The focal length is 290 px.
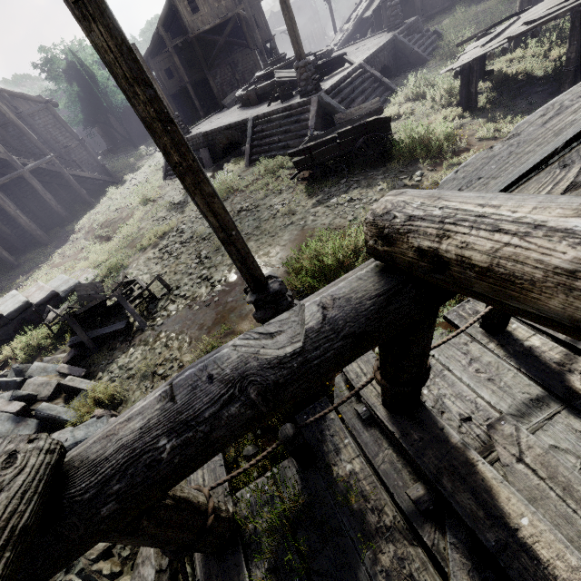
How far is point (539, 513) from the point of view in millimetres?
2268

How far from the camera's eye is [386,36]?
53.5ft

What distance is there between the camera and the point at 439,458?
278 centimetres

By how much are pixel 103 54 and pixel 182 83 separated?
36.0 m

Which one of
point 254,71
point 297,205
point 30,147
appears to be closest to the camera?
point 297,205

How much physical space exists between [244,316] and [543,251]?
5.52 meters

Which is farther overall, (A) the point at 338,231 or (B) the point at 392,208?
(A) the point at 338,231

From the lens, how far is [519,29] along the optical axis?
7668 millimetres

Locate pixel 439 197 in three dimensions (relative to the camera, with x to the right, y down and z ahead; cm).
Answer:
(64, -40, 124)

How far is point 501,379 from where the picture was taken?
3182 millimetres

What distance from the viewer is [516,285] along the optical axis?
3.03 feet

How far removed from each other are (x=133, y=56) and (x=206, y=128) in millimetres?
16903

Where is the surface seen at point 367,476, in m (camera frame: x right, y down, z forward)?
(0.82, 1.99, 3.12)

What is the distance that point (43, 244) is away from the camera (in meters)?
18.5

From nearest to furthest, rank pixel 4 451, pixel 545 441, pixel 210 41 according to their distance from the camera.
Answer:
pixel 4 451, pixel 545 441, pixel 210 41

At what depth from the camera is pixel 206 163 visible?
16594 mm

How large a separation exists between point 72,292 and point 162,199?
23.5 ft

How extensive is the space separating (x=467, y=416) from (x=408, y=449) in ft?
2.44

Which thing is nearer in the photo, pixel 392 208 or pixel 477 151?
pixel 392 208

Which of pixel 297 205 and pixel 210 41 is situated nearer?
pixel 297 205

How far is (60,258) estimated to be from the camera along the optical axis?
53.0 ft

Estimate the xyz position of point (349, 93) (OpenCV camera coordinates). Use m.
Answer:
(2.47, -8.21, 12.08)

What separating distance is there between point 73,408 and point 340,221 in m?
6.99
